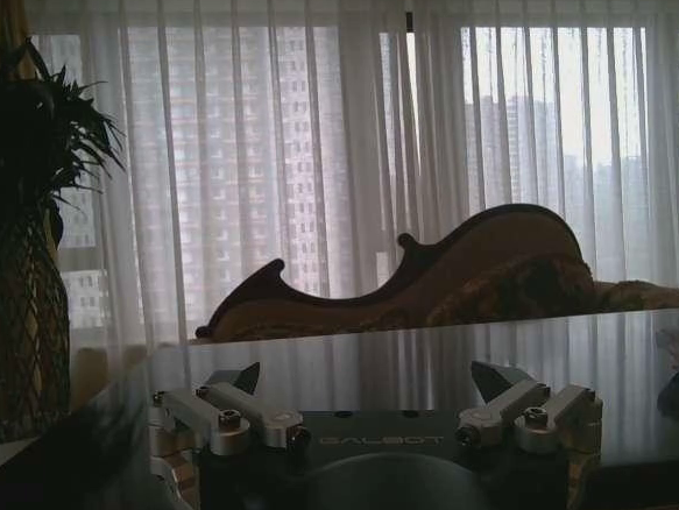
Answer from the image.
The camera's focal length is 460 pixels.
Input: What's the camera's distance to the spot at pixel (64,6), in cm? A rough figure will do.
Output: 233 cm
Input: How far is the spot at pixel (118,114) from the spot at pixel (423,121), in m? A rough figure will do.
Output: 1.62 m
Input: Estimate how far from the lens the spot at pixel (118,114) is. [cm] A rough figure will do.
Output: 237 cm
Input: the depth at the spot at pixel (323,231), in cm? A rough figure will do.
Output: 248 cm
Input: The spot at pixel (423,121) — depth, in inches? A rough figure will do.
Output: 101 in
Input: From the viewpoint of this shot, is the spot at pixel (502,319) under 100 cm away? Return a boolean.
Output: false
